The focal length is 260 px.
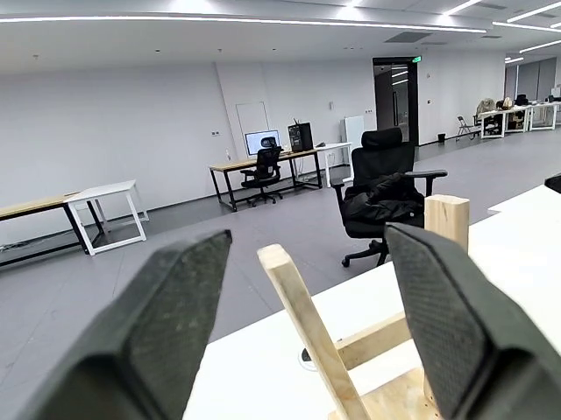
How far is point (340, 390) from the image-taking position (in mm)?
171

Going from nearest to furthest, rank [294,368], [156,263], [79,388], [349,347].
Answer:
1. [79,388]
2. [156,263]
3. [349,347]
4. [294,368]

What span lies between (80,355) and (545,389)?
8.2 cm

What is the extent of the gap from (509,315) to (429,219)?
0.514 feet

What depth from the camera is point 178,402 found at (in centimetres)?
6.2

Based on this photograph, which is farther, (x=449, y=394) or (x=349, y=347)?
(x=349, y=347)

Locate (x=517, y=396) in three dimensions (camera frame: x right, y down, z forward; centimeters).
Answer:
(4.2, 3.3, 4.9)

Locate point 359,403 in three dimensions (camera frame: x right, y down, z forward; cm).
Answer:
(4.4, 11.9, 17.6)

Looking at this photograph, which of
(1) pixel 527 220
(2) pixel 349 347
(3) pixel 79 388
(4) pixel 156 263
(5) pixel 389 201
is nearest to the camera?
(3) pixel 79 388

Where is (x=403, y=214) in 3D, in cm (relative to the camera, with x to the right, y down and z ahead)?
(52.0, -4.1, 124.5)

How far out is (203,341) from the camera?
2.96 inches

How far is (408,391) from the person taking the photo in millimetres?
275

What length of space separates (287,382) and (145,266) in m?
0.32

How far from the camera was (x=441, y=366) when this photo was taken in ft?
0.21

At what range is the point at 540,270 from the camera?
1.451 ft

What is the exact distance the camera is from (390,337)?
0.21m

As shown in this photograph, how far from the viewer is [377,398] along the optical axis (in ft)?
0.91

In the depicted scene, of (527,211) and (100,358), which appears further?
(527,211)

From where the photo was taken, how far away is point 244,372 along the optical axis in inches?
13.79

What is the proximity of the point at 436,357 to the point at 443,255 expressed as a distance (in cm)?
2.6

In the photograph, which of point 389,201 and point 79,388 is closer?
point 79,388

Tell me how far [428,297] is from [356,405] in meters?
0.15

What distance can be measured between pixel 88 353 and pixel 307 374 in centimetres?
33.6
